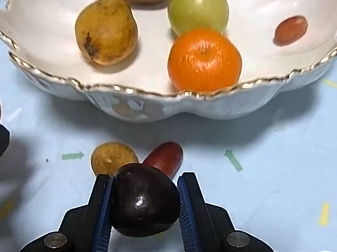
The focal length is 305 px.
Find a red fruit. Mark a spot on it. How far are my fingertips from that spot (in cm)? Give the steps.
Where the fingertips would meet: pixel (146, 186), depth ≈ 12.9 cm
Red fruit: pixel (166, 156), depth ≈ 16.9 cm
Ahead = object depth − fingertip depth = 16.9 − 12.9 = 4.0 cm
Right of the fingertips ≈ 1.1 cm
Down from the fingertips ≈ -0.6 cm
Distance = √(ahead² + right² + down²) = √(4.0² + 1.1² + (-0.6)²) = 4.2 cm
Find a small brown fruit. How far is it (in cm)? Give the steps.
Location: (113, 158)
Edge pixels: (91, 168), (130, 147)
Apparent size = √((130 − 91)² + (168 − 147)²) = 44 px
Real size ≈ 2.4 cm
Distance from the camera = focal length × real size / apparent size = 305 × 2.4 / 44 = 16.6 cm
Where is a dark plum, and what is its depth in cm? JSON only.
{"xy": [144, 200], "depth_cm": 10.3}
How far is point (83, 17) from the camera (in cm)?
22.2
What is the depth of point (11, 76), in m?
0.244
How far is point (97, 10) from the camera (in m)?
0.224
